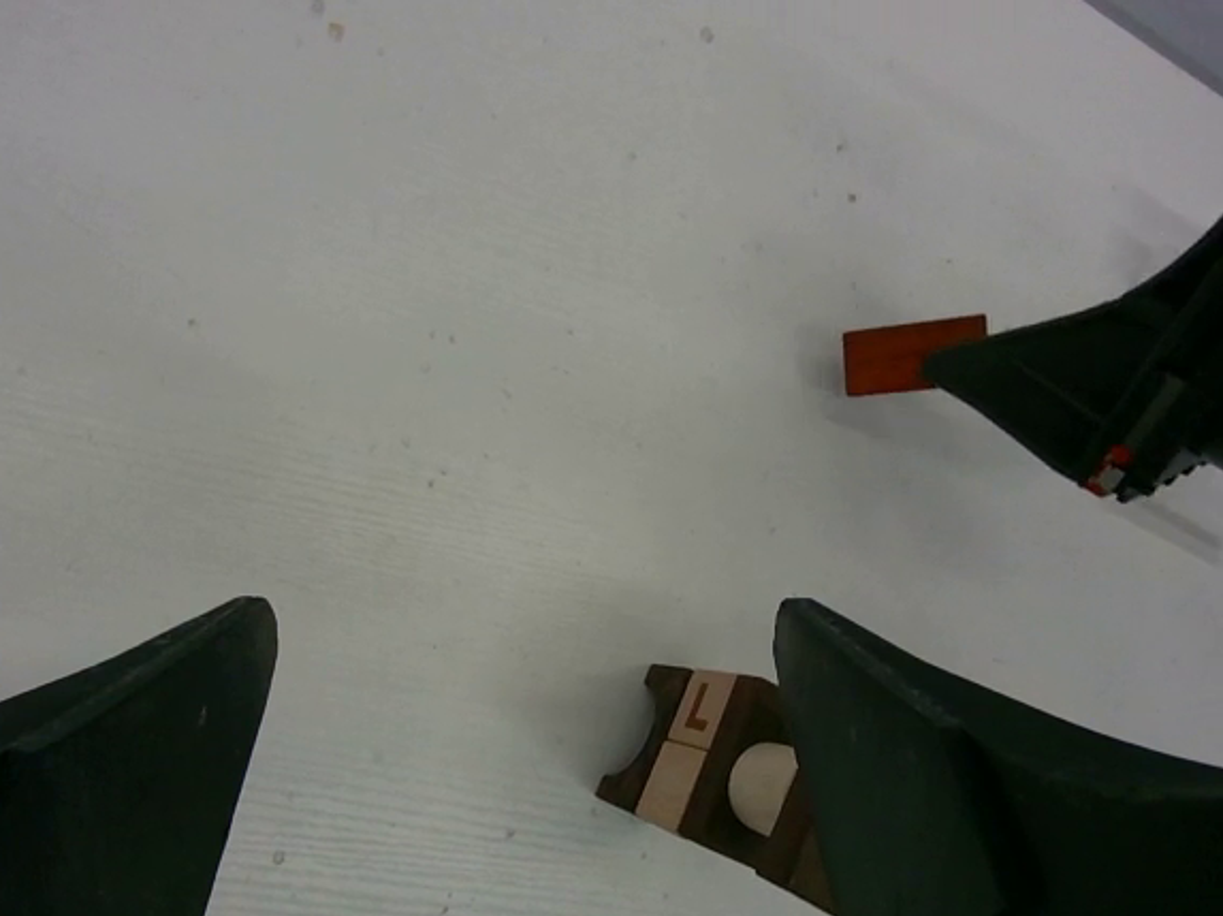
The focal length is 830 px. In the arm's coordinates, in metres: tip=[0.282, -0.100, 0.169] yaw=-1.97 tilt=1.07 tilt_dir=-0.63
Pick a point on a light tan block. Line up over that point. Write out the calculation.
Light tan block: pixel (679, 763)
Going straight down, the gripper lands at: (351, 663)
Gap right in the picture: about 0.114 m
Gap up in the picture: about -0.036 m
Picture right, in the arm's axes = (cos(yaw), sin(yaw)) = (cos(-1.97), sin(-1.97)) = (-0.389, -0.921)
Picture up, in the arm's axes = (-sin(yaw), cos(yaw)) = (0.921, -0.389)
Move = gap right * picture right + gap up * picture up = 0.114 * (-0.389, -0.921) + (-0.036) * (0.921, -0.389) = (-0.078, -0.091) m
Target = tip + move = (0.282, -0.100) + (-0.078, -0.091) = (0.204, -0.191) m
Length of the move = sqrt((-0.078)^2 + (-0.091)^2) = 0.120 m
Already lined up (within 0.02 m)? 0.120 >= 0.02, so no
